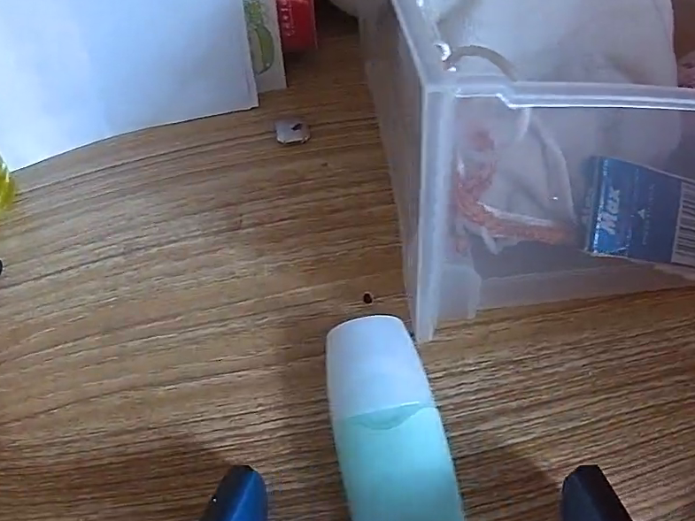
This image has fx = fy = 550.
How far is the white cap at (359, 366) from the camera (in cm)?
12.9
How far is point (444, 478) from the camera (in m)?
0.112
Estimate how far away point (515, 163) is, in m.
0.104
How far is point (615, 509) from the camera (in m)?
0.096
